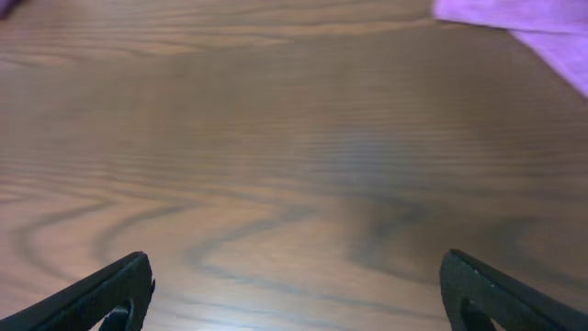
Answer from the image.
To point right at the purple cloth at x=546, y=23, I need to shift 21 centimeters right and 8 centimeters up.
